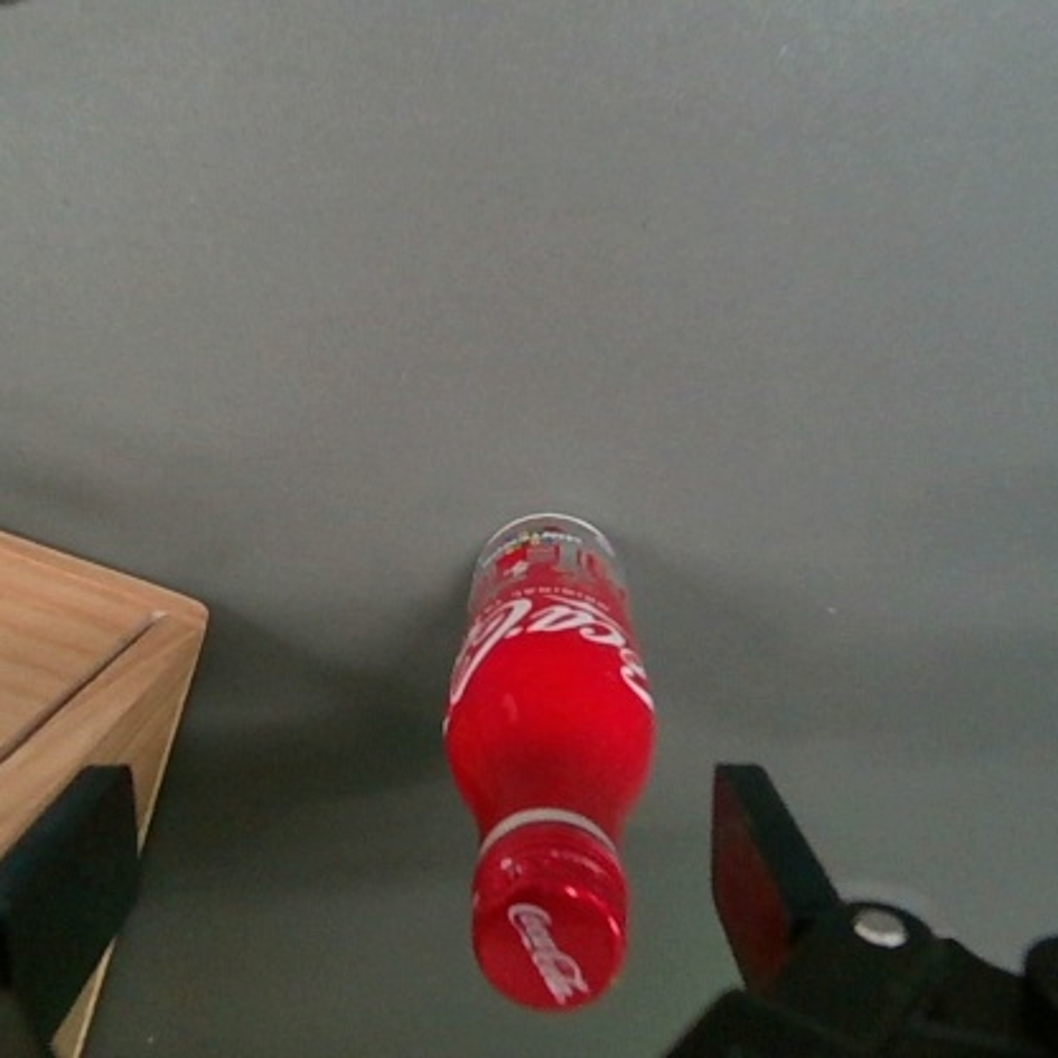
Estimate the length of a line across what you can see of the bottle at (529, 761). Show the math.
Actual size ≈ 4.6 cm
Endpoints: (448, 761), (649, 761)
Apparent size = 649 - 448 = 201 px
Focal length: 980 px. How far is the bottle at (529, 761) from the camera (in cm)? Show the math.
Depth = focal length * actual size / apparent size = 980 * 4.6 / 201 = 22.4 cm
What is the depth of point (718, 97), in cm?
30.9
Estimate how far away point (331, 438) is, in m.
0.34
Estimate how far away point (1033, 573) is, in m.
0.34
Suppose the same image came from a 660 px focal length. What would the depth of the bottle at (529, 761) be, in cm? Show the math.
Depth = focal length * actual size / apparent size = 660 * 4.6 / 201 = 15.1 cm
